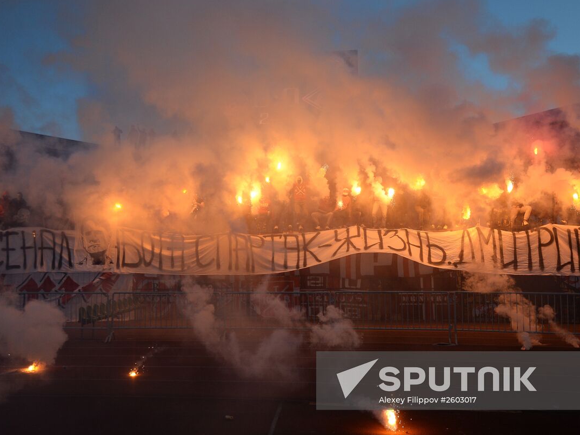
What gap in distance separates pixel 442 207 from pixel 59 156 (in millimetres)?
8874

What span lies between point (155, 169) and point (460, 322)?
7.21 meters

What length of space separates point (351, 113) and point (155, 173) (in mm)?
4524

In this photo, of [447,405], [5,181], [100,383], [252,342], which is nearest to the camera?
[447,405]

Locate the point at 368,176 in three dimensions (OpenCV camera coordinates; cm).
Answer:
(180, -94, 1170)

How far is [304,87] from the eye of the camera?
11.5 m

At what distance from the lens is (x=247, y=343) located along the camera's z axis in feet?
31.2

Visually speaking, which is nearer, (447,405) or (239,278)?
(447,405)

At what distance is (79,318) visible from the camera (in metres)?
10.5

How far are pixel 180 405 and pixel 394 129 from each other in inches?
287

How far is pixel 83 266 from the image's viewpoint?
1022 centimetres

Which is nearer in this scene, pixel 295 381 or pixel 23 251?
pixel 295 381

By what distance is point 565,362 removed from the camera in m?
7.95

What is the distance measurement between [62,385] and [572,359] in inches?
315

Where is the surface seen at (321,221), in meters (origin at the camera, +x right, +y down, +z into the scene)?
(0.73, 0.10, 11.61)

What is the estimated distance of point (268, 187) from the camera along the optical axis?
1212 cm

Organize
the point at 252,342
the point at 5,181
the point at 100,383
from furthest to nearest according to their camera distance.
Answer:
the point at 5,181, the point at 252,342, the point at 100,383

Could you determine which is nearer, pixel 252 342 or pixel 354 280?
pixel 252 342

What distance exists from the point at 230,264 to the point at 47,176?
4581mm

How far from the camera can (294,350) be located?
9.08 metres

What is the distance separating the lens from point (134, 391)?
24.8 ft

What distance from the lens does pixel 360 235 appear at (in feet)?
32.8

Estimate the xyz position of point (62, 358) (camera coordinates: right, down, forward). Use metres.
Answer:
(-4.02, 2.49, 8.94)
